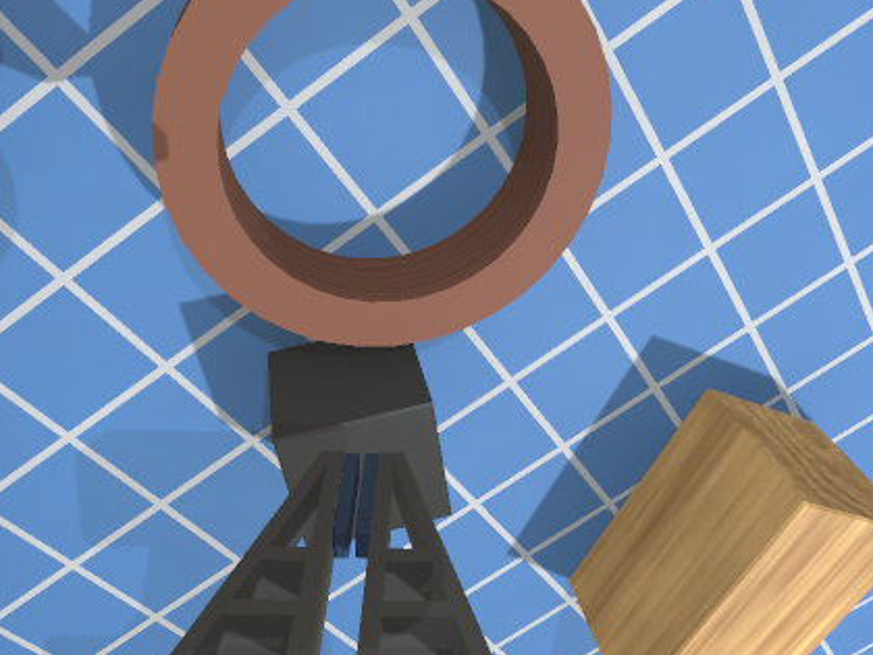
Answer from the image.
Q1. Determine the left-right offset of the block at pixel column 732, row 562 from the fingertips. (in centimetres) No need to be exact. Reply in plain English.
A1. The lateral offset of the block at pixel column 732, row 562 from the gripper fingertips is 10 centimetres right.

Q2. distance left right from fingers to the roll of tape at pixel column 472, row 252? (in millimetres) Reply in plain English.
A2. To line the gripper up with the roll of tape at pixel column 472, row 252, it needs to move 22 millimetres right.

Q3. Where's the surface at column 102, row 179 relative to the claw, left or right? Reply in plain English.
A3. To grasp the surface at column 102, row 179, the jaws have to slide left.

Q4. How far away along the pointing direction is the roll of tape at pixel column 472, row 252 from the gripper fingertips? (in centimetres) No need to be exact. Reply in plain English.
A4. Looking down the gripper's axis, the fingertips are behind the roll of tape at pixel column 472, row 252 by 8 centimetres.

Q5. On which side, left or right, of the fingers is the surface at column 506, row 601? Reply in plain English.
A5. To reach the surface at column 506, row 601, the hand has to go right.

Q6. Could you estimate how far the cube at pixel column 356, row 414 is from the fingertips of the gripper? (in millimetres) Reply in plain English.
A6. Straight-line range from the fingertips to the cube at pixel column 356, row 414: 61 millimetres.

